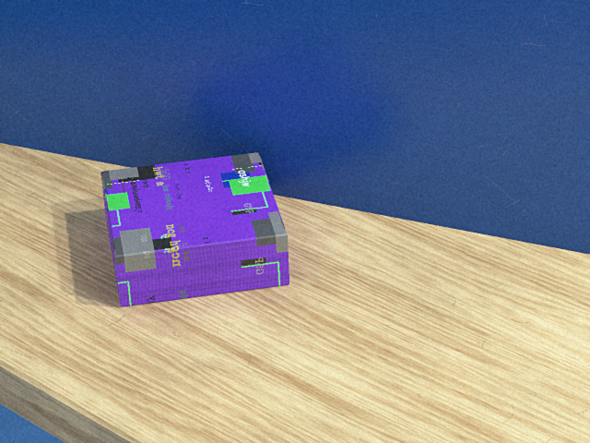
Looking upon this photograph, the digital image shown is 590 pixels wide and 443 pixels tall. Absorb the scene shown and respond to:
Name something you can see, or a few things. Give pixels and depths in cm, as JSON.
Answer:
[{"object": "box", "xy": [194, 229], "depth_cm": 82.5}]

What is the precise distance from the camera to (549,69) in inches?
31.71

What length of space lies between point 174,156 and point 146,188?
7.1cm

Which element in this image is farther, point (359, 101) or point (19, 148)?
point (19, 148)

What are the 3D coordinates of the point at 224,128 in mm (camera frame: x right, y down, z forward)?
(-40, -53, 905)

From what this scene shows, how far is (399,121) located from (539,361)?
0.161 metres

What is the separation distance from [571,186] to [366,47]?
0.130m

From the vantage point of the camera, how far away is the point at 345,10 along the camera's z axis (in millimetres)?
835

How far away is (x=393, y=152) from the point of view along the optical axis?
0.868 metres

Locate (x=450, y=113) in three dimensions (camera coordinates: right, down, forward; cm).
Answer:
(8.2, -5.7, 84.1)

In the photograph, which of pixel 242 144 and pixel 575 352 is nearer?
pixel 575 352

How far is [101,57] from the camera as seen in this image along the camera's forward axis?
914 mm

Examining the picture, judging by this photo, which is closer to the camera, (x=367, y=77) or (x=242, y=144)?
(x=367, y=77)

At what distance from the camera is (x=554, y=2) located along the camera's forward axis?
0.786m

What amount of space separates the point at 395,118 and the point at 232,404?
19.6cm

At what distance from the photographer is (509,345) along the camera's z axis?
78.4 centimetres

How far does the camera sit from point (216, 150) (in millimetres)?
916

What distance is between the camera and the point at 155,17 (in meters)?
0.885
